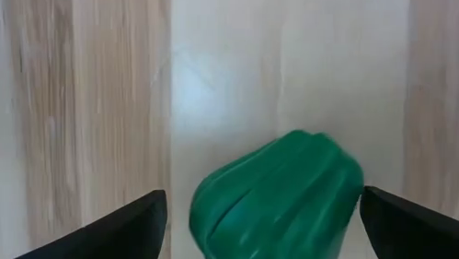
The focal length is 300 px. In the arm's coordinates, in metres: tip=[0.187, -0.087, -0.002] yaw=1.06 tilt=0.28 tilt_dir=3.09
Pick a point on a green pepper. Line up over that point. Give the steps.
Green pepper: at (276, 217)
Spot straight below the gripper: (262, 201)
Gap right in the picture ≈ 0.005 m
Gap up in the picture ≈ 0.002 m
Picture right, in the arm's axes = (cos(yaw), sin(yaw)) = (cos(1.06), sin(1.06)) = (0.489, 0.872)
Picture up, in the arm's axes = (-sin(yaw), cos(yaw)) = (-0.872, 0.489)
Move = gap right × picture right + gap up × picture up = 0.005 × (0.489, 0.872) + 0.002 × (-0.872, 0.489) = (0.001, 0.005) m
Goal = tip + move = (0.187, -0.087) + (0.001, 0.005) = (0.188, -0.082) m
Length of the move = √(0.001² + 0.005²) = 0.005 m
Lined up before moving (within 0.02 m)? 0.005 < 0.02, so yes
